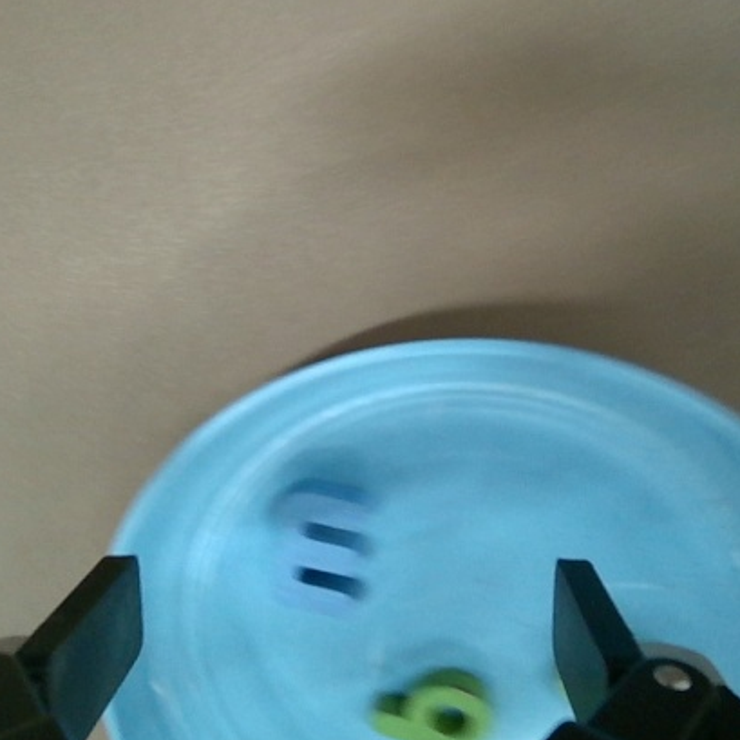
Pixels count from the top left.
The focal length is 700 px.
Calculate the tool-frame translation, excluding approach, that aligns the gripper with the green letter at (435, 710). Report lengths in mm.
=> Right by 23 millimetres; down by 48 millimetres.
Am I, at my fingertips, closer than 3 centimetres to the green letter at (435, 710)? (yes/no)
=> No.
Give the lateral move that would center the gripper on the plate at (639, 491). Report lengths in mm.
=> Right by 74 millimetres.
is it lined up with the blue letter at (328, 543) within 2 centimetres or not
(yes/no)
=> Yes.
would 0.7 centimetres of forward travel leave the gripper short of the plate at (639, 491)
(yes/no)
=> Yes.
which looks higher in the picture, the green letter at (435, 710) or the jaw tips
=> The jaw tips.
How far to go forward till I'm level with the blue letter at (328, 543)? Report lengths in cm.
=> 2.4 centimetres.
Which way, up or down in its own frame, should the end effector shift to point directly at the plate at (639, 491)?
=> Up.
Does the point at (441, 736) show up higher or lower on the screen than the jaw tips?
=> Lower.
